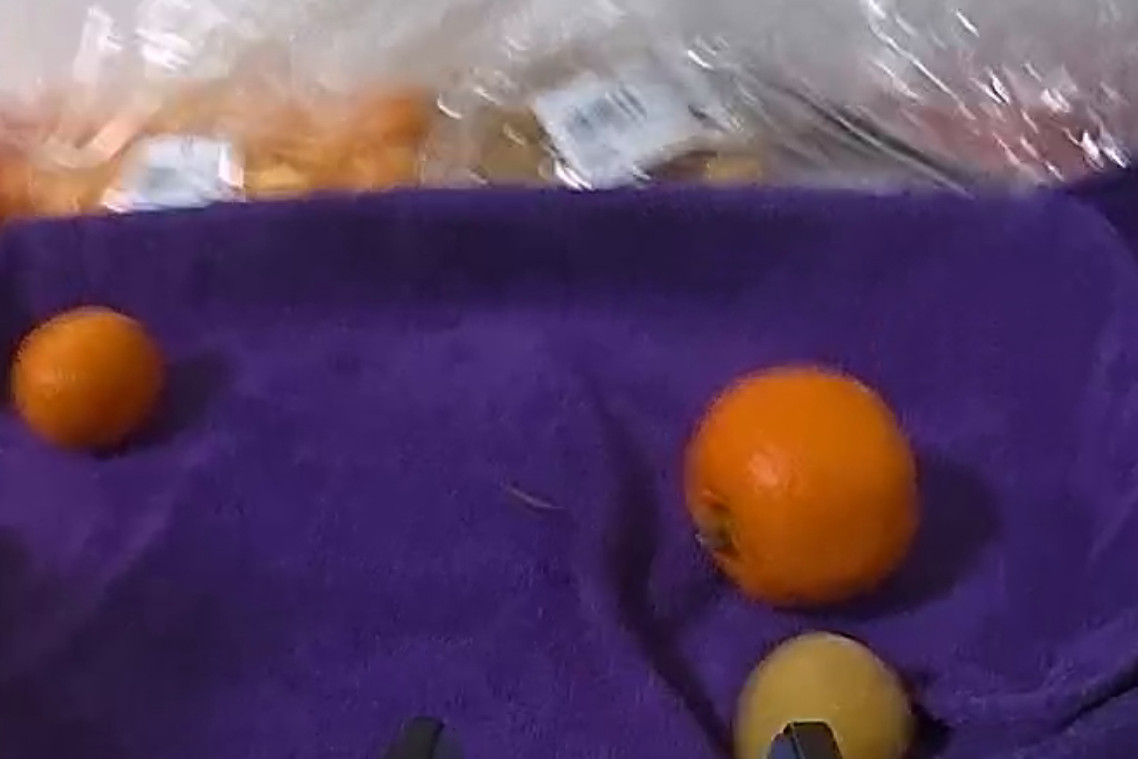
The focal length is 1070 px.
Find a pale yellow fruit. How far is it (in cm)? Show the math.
Pixel: (817, 680)
Opposite edges: (737, 705), (911, 717)
Span in pixels = sqrt((911 - 737)^2 + (717 - 705)^2) = 174 px
True span: about 2.7 cm
Depth = focal length * true span / span in pixels = 1070 * 2.7 / 174 = 16.6 cm
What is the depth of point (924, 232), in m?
0.243
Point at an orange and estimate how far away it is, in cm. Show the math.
Pixel: (798, 462)
Opposite edges: (800, 367), (800, 605)
Span in pixels = 605 - 367 = 238 px
True span: about 4.1 cm
Depth = focal length * true span / span in pixels = 1070 * 4.1 / 238 = 18.4 cm
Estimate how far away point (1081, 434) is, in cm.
21.1
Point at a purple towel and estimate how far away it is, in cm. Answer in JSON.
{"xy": [403, 478], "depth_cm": 23.7}
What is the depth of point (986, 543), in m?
0.202
